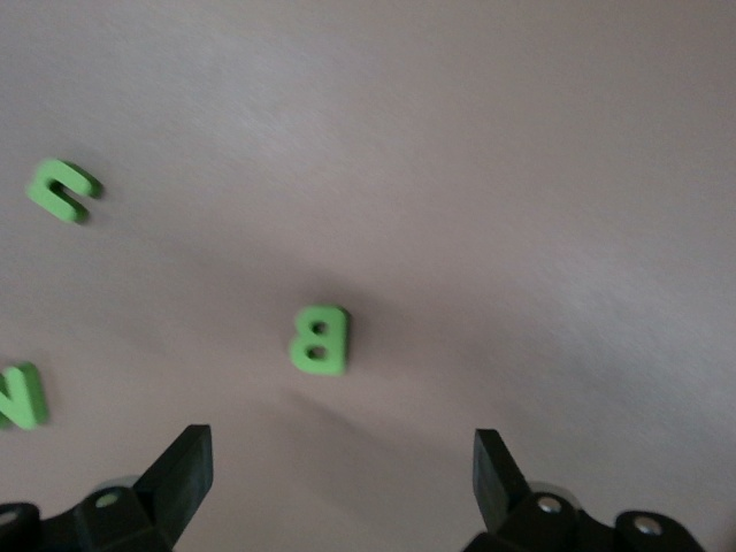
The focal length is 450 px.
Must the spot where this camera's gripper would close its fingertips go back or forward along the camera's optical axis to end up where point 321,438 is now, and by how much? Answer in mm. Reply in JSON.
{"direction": "forward", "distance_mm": 56}

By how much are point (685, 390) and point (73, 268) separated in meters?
0.299

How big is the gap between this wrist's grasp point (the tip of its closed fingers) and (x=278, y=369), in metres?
0.065

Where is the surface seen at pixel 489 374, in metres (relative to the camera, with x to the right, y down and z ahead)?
(0.056, 0.045, 0.212)

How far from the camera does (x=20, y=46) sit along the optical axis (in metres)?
0.199

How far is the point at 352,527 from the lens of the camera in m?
0.227

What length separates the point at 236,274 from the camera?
21.0 cm

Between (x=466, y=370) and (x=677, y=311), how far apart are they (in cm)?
10.1

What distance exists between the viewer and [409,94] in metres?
0.196

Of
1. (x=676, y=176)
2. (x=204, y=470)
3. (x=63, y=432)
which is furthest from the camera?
(x=63, y=432)

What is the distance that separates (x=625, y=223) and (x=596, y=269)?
2.4 cm

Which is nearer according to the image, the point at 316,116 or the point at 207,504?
the point at 316,116

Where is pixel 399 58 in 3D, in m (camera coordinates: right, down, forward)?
(0.012, -0.097, 0.193)

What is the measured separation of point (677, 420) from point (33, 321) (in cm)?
31.7

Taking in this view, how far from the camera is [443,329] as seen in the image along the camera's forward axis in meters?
0.210

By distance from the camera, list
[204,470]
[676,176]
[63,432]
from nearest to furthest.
[204,470], [676,176], [63,432]

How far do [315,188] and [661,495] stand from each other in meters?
0.225

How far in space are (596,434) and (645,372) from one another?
0.038 meters

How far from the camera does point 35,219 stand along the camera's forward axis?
8.27 inches

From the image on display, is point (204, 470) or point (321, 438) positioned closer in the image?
point (204, 470)

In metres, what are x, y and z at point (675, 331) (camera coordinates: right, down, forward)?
(0.142, 0.024, 0.206)

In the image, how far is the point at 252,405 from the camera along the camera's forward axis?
21.9 centimetres

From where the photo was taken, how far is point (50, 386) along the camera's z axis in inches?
8.74

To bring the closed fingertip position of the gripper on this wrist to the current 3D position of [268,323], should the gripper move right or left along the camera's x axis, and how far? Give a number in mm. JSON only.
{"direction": "left", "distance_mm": 39}

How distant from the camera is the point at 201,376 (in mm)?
218

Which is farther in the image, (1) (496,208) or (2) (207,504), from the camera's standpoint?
(2) (207,504)

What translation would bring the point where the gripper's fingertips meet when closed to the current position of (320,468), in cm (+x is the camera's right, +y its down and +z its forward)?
(-1.5, 3.2, 5.8)
